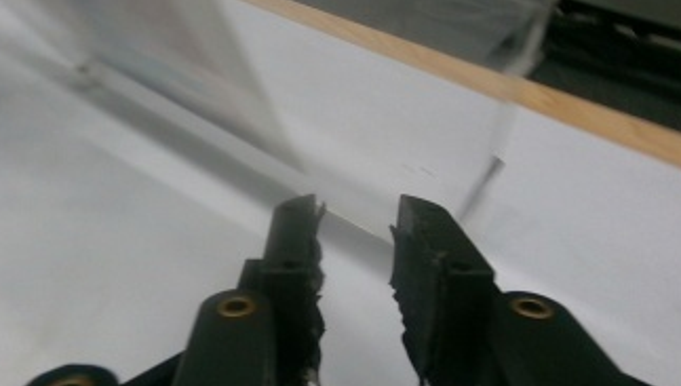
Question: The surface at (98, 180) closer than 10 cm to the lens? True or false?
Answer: False

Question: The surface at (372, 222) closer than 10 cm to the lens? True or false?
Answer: False

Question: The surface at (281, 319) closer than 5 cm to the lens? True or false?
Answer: False

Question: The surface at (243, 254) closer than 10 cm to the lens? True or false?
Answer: False

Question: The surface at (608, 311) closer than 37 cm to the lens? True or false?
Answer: True

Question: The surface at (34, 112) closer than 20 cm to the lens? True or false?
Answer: False

